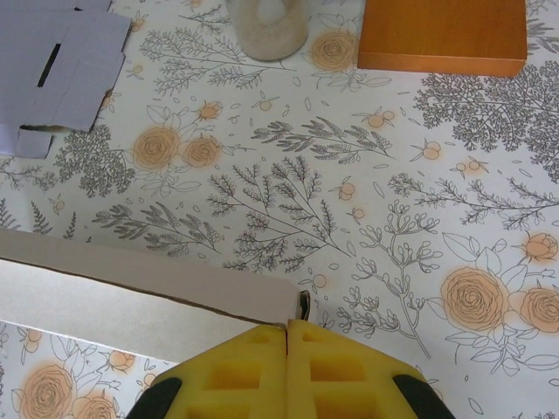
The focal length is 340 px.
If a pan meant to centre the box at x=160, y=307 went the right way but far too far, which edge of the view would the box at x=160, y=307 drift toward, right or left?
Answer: Right.
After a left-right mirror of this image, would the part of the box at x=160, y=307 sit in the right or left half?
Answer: Right.
